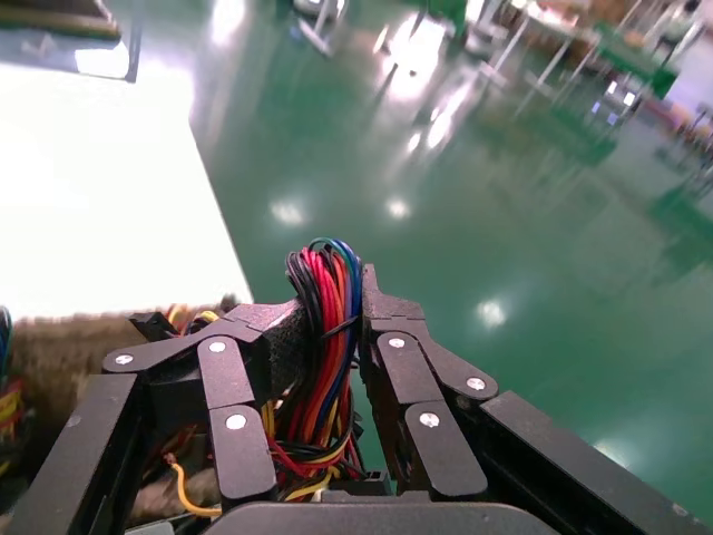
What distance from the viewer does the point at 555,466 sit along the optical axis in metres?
0.08

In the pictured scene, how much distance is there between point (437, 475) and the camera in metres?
0.08

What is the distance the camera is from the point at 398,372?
10.2 cm

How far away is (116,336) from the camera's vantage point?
10.51 inches

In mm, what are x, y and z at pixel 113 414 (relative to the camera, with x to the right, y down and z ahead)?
(-45, 27, 86)

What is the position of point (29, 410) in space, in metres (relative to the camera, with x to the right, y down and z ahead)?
(-0.180, 0.079, 0.251)

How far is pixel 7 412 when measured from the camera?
0.23 m

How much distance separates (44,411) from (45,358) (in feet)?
0.13

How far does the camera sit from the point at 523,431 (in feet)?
0.29

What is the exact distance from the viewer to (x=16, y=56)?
4.199 ft

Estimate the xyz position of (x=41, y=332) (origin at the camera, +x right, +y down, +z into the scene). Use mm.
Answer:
(-165, 34, 240)

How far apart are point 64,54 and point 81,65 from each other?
57mm

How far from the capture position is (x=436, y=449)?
8.2cm

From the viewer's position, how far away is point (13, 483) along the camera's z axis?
252mm

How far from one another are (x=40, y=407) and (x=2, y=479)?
4.0cm

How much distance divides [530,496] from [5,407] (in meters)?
0.25
